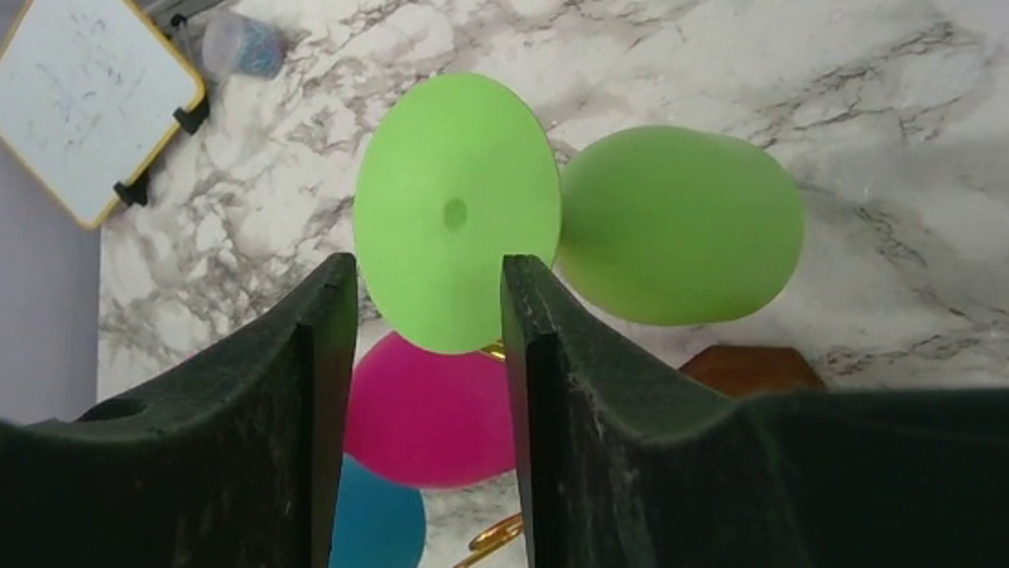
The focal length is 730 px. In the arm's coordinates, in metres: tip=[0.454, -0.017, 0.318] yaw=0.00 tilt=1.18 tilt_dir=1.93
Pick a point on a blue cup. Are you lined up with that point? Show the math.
Blue cup: pixel (379, 532)
Going straight down, the gripper lands at: (823, 280)
Gap right in the picture ≈ -0.187 m
Gap up in the picture ≈ -0.124 m
Picture right, in the arm's axes = (cos(yaw), sin(yaw)) = (cos(0.00), sin(0.00)) = (1.000, 0.000)
Picture up, in the arm's axes = (-sin(yaw), cos(yaw)) = (0.000, 1.000)
Move = gap right * picture right + gap up * picture up = -0.187 * (1.000, 0.000) + (-0.124) * (0.000, 1.000) = (-0.187, -0.124) m
New position = tip + move = (0.454, -0.017) + (-0.187, -0.124) = (0.267, -0.141) m
Length of the move = sqrt((-0.187)^2 + (-0.124)^2) = 0.224 m
Lined up (within 0.02 m)? 0.224 >= 0.02, so no
